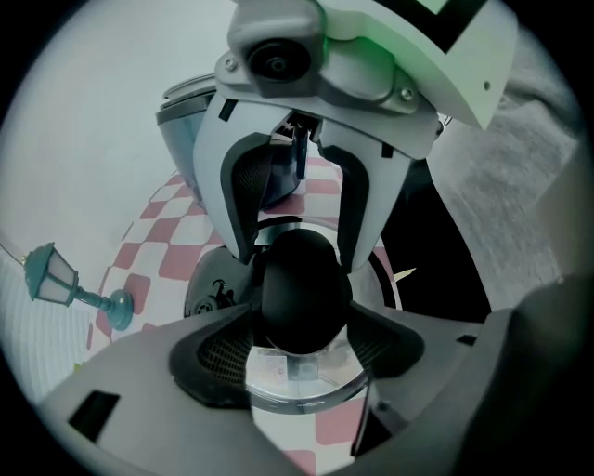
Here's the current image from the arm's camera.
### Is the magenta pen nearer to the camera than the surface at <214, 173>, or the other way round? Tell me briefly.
I can't tell, because I don't see any magenta pen.

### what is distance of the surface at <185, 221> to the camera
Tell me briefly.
Roughly 24 centimetres.

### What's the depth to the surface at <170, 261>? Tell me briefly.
19 centimetres, roughly.

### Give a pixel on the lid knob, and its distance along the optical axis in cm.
<302, 284>, 9 centimetres

